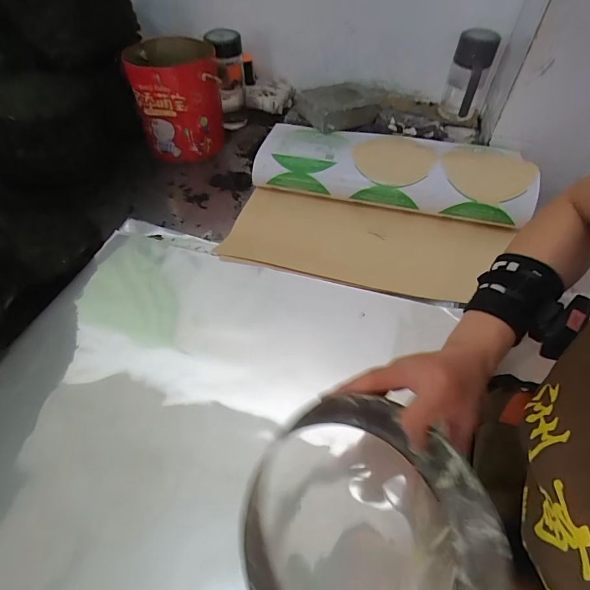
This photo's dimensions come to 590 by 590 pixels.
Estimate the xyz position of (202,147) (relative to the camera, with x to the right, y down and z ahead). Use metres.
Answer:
(-0.192, -0.304, 0.781)

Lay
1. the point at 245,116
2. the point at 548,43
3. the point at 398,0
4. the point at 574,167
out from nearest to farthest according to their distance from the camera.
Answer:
the point at 398,0 → the point at 548,43 → the point at 574,167 → the point at 245,116

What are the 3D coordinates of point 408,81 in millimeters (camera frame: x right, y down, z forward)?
(263, -494, 876)

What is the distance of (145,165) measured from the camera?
759 millimetres

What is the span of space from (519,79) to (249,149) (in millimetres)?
538

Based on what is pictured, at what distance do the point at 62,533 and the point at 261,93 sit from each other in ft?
3.14

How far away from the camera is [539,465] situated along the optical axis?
0.26 meters

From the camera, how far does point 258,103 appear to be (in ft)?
3.13

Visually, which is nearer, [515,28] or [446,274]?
[446,274]

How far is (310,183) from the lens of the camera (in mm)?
711

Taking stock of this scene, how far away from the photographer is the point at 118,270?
59.6cm

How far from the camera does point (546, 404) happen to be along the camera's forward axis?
264mm

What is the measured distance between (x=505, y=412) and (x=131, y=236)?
59.1 cm

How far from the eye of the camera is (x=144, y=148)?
79.1cm

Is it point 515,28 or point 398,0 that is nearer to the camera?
point 398,0

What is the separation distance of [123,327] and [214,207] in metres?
0.28

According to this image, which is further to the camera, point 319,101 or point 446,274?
point 319,101

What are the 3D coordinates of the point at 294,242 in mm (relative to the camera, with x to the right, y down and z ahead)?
(-2, -89, 646)

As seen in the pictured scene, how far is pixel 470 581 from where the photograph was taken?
0.28 meters

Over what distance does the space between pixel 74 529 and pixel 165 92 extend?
26.62 inches

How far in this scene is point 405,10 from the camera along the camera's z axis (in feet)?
1.90

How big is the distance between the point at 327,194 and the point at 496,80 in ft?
1.67

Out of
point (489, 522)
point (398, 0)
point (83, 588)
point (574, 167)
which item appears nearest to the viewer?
point (489, 522)
